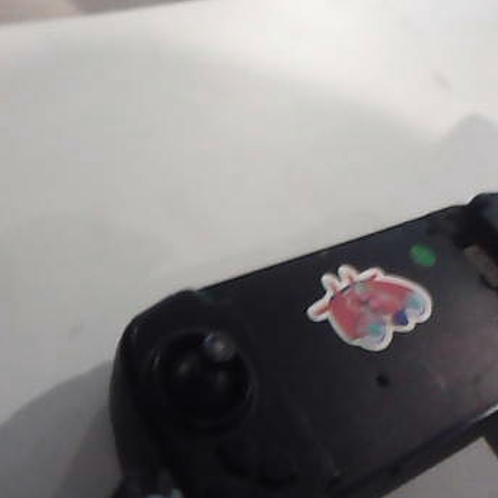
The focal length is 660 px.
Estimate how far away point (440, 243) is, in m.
0.27
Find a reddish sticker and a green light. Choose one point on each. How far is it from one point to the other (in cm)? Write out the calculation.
Reddish sticker: pixel (369, 305), depth: about 24.2 cm
Green light: pixel (421, 254), depth: about 26.6 cm
Offset in the image plane: about 3.2 cm
Depth offset = 26.6 - 24.2 = 2.4 cm
Total distance = sqrt(offset in the image plane^2 + depth offset^2) = sqrt(3.2^2 + 2.4^2) = 4.0 cm
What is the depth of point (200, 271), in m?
0.27
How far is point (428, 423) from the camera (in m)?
0.22
